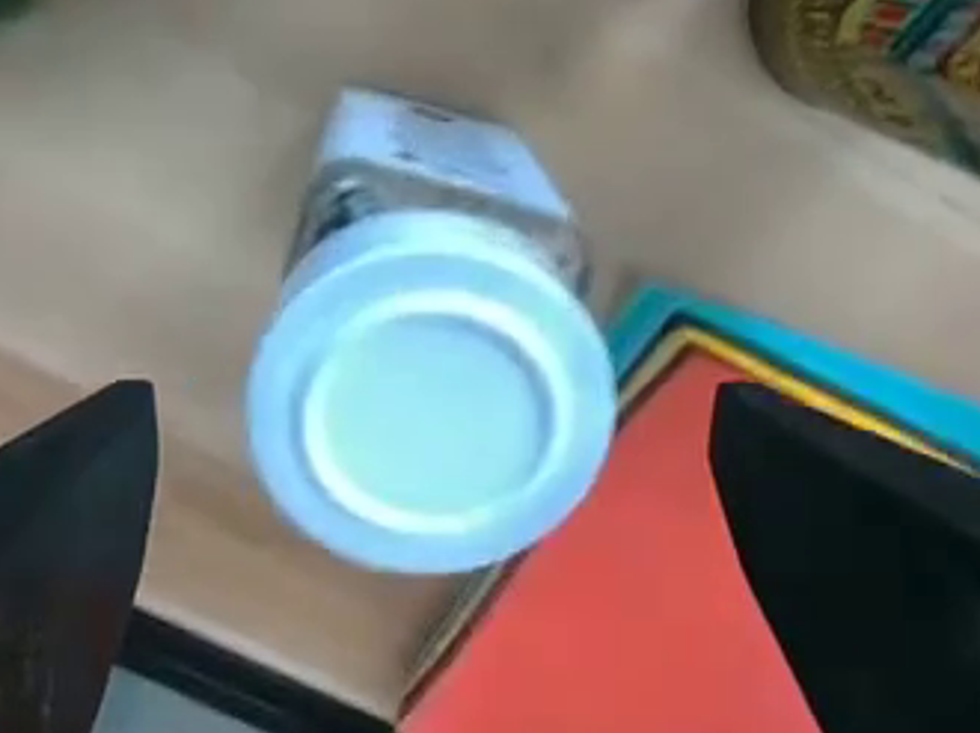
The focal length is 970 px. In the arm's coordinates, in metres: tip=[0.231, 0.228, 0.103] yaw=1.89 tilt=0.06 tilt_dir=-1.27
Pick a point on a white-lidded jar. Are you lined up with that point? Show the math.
White-lidded jar: pixel (426, 405)
Where the gripper would land: (439, 394)
Error right in the image ≈ -0.002 m
Error up in the image ≈ -0.002 m
Image right, in the arm's axes = (cos(yaw), sin(yaw)) = (cos(1.89), sin(1.89)) = (-0.314, 0.949)
Image up, in the arm's axes = (-sin(yaw), cos(yaw)) = (-0.949, -0.314)
Move = error right × image right + error up × image up = -0.002 × (-0.314, 0.949) + (-0.002) × (-0.949, -0.314) = (0.003, -0.001) m
Goal = tip + move = (0.231, 0.228) + (0.003, -0.001) = (0.234, 0.227) m
Length of the move = √(0.003² + (-0.001)²) = 0.003 m
Lined up (within 0.02 m)? 0.003 < 0.02, so yes
